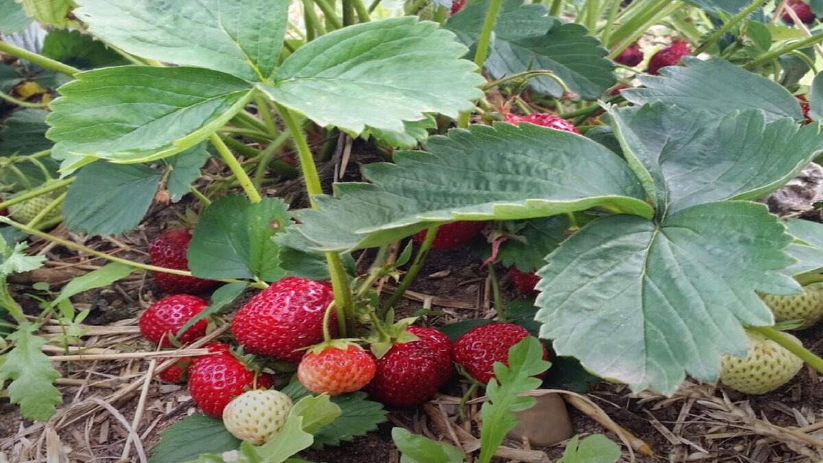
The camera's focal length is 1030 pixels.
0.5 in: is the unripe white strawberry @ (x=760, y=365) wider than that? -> Yes
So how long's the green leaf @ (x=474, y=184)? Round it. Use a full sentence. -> Measured along its longest side, the green leaf @ (x=474, y=184) is about 4 in.
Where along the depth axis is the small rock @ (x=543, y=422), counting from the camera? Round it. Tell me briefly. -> The depth at the small rock @ (x=543, y=422) is 14 in.
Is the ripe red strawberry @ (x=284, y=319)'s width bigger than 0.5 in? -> Yes
